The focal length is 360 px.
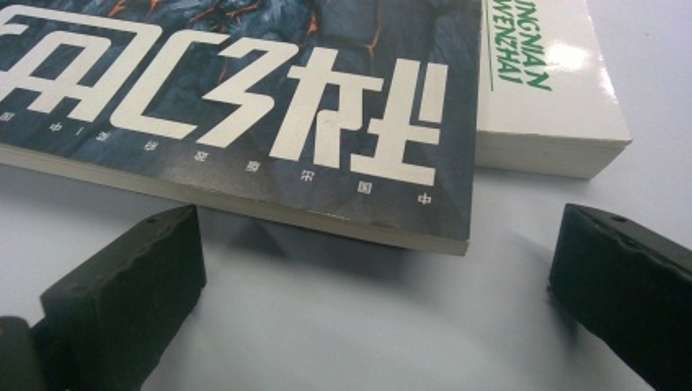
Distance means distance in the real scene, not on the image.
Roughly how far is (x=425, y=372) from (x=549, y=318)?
36mm

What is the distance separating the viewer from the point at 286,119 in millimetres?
91

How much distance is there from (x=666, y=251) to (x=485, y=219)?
0.156 ft

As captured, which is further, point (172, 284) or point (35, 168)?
point (35, 168)

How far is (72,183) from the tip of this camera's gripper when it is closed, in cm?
9.7

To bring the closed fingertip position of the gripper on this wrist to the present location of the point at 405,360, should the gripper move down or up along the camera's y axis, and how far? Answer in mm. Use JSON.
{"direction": "down", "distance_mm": 34}

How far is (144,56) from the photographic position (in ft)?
0.339

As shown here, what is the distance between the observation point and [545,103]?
0.102m

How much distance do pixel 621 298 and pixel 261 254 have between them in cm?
8.3

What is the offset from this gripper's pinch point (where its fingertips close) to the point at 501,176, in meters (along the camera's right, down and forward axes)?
(0.041, -0.012, 0.001)

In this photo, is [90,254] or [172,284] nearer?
[172,284]

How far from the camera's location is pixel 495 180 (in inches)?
4.44

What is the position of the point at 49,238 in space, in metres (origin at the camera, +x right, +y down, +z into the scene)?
(-0.086, 0.013, 0.103)

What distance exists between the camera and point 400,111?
3.62 inches

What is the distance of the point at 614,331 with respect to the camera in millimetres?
68

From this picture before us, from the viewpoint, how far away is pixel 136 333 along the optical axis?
62 millimetres

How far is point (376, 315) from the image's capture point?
9.3 cm

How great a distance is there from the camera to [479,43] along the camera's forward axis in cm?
10.5

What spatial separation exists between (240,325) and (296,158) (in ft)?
0.147

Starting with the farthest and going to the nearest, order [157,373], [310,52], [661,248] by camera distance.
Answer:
[310,52] > [157,373] > [661,248]

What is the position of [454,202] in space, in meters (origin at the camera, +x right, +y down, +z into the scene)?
(0.024, 0.002, 0.079)

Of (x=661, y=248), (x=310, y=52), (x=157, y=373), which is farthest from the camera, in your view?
(x=310, y=52)

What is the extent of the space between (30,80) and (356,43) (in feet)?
0.304

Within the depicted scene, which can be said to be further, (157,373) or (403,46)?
(403,46)

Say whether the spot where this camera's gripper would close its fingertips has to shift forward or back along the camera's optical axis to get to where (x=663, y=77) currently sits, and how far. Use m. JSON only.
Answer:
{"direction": "forward", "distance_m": 0.022}

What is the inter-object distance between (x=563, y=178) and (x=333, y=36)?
85mm

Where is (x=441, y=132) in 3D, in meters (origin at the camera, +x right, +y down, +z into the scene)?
(0.024, -0.016, 0.088)
